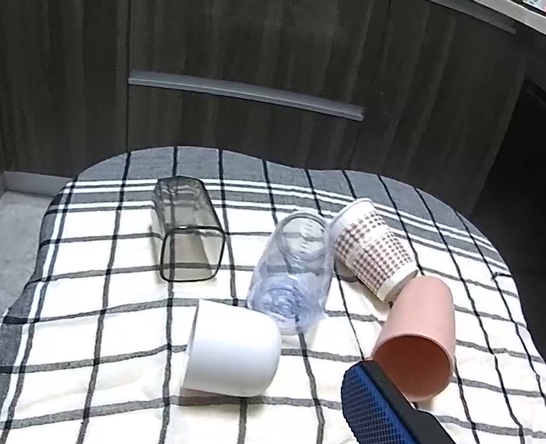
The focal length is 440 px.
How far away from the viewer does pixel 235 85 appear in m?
1.03

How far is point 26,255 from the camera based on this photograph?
3.348 feet

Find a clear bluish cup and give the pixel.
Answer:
(295, 272)

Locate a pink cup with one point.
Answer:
[415,340]

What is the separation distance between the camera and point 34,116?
1.04 metres

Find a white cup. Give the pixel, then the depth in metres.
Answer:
[229, 352], 0.288 metres

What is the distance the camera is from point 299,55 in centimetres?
99.3

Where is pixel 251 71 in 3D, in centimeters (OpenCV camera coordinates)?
(-4.0, -35.9, 101.1)

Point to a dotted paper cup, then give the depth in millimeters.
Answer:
[369,247], 438 millimeters

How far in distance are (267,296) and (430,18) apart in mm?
885

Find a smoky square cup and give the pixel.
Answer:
(186, 229)

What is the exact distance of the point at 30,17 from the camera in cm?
87.9

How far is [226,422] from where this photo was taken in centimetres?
30.3

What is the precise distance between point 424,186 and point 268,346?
1.02 meters

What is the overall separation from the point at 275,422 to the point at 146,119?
923mm

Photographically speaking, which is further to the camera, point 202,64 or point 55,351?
point 202,64

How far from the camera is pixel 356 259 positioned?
445 millimetres

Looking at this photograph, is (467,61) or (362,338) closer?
(362,338)

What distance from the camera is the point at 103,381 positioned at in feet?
0.99

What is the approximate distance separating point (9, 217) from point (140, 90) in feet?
1.79

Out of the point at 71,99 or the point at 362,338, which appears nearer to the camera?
the point at 362,338

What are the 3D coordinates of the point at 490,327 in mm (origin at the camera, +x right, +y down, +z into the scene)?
(258, 114, 455)
